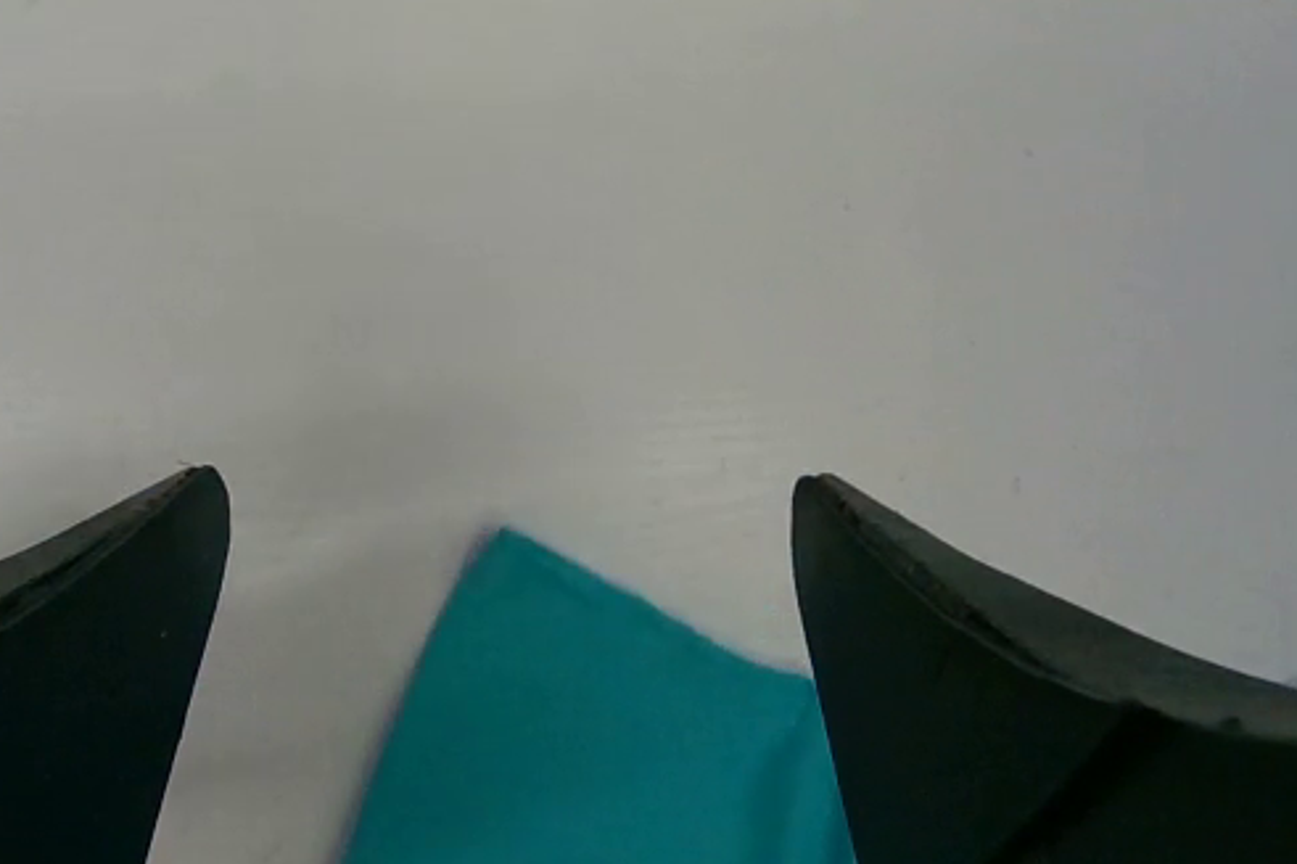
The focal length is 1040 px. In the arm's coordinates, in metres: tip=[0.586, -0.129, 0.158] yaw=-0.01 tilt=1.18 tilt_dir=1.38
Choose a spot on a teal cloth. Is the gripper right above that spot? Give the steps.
Teal cloth: at (600, 812)
Where the gripper would land: (320, 558)
Gap right in the picture: about 0.082 m
Gap up in the picture: about -0.066 m
Picture right, in the arm's axes = (cos(yaw), sin(yaw)) = (cos(-0.01), sin(-0.01)) = (1.000, -0.010)
Picture up, in the arm's axes = (-sin(yaw), cos(yaw)) = (0.010, 1.000)
Move = gap right * picture right + gap up * picture up = 0.082 * (1.000, -0.010) + (-0.066) * (0.010, 1.000) = (0.081, -0.067) m
New position = tip + move = (0.586, -0.129) + (0.081, -0.067) = (0.667, -0.196) m
Length of the move = sqrt(0.081^2 + (-0.067)^2) = 0.105 m
Lined up (within 0.02 m)? 0.105 >= 0.02, so no
